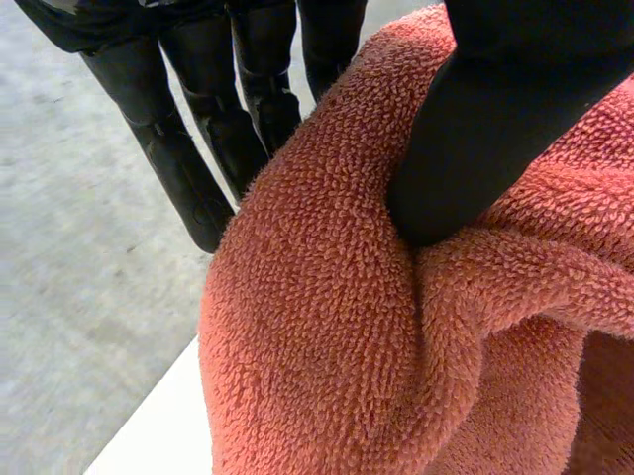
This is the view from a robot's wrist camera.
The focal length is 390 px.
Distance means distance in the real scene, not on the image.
What is the Euclidean distance between the spot at pixel (112, 233) and the spot at pixel (58, 170)? A rough figure will do.
Answer: 11 cm.
Of the spot at pixel (136, 163) and the spot at pixel (44, 349), which lies nearer to the camera?
Answer: The spot at pixel (44, 349).
Would you say the spot at pixel (69, 425) or the spot at pixel (112, 233) is farther from the camera?
Answer: The spot at pixel (112, 233).
Quick one: depth of the spot at pixel (45, 390)? A rough figure will do.
Answer: 49 cm.
Find the distance between the spot at pixel (44, 349) and the spot at pixel (136, 163). A rough figure will do.
Answer: 30 cm.
If you stretched a string from the spot at pixel (45, 390) straight to the spot at pixel (18, 198), how long would it be? A rough figure will do.
Answer: 25 cm.
